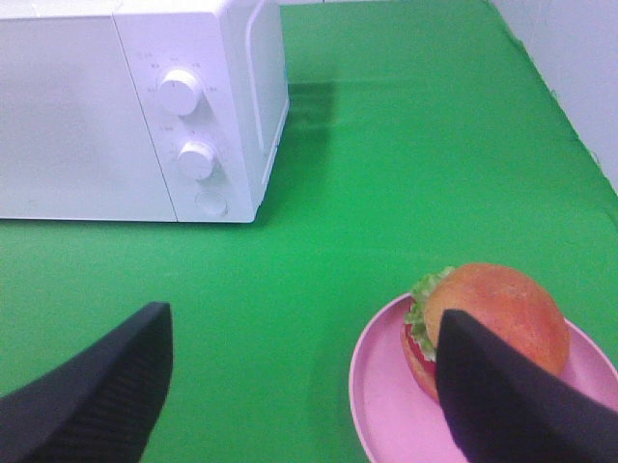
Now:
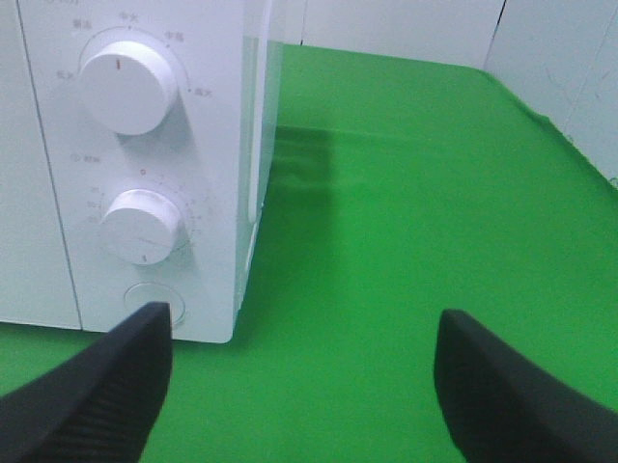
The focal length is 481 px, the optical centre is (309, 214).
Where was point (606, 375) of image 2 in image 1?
[488, 224]
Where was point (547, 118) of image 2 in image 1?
[521, 42]
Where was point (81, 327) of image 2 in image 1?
[177, 220]
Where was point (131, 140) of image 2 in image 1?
[185, 117]
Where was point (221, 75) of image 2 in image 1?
[220, 80]
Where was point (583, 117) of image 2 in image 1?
[543, 40]
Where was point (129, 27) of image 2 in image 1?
[175, 65]
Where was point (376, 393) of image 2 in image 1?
[337, 241]
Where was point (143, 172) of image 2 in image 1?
[193, 132]
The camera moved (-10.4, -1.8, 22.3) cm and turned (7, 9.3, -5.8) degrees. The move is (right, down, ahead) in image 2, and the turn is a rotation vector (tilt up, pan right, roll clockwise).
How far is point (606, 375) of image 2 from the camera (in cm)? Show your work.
Match in image 1: (488, 224)
Lens distortion: small
With the camera's turn undone = (488, 224) rotated by (-7, -9.3, 5.8) degrees = (400, 295)
Parallax in x = 400 − 606 = -206 px
Pixels from centre = 400 − 309 = 91 px
Depth = (focal length × move right − pixels from centre × move ahead) / parallax = (481 × (-10.4) − 91 × 22.3) / (-206) = (-5002.4 − 2029.3) / (-206) = -7031.7 / (-206) = 34.1 cm
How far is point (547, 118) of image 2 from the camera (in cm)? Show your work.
Match in image 1: (521, 42)
Lens distortion: small
With the camera's turn undone = (521, 42) rotated by (-7, -9.3, 5.8) degrees = (440, 130)
Parallax in x = 440 − 547 = -107 px
Pixels from centre = 440 − 309 = 131 px
Depth = (focal length × move right − pixels from centre × move ahead) / parallax = (481 × (-10.4) − 131 × 22.3) / (-107) = (-5002.4 − 2921.3) / (-107) = -7923.7 / (-107) = 74.1 cm
